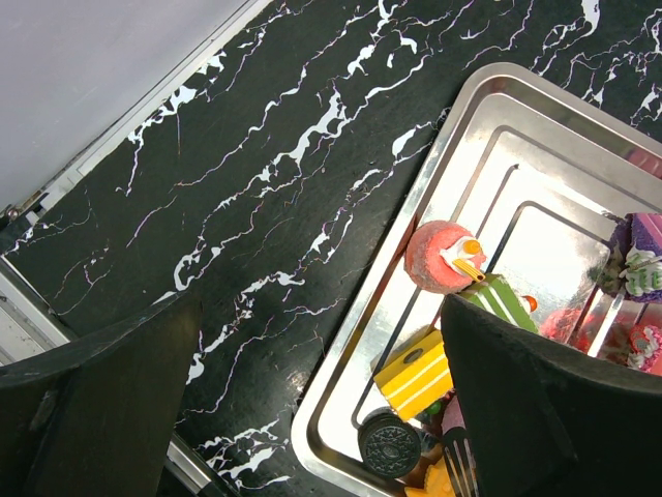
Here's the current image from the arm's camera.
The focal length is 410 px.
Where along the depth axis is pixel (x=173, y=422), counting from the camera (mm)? 125mm.
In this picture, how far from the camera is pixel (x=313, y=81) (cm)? 31.2cm.
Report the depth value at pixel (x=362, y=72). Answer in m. 0.314m.
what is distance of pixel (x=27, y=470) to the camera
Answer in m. 0.067m.
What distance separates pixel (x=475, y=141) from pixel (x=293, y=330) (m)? 0.205m.
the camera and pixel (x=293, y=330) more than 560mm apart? No.
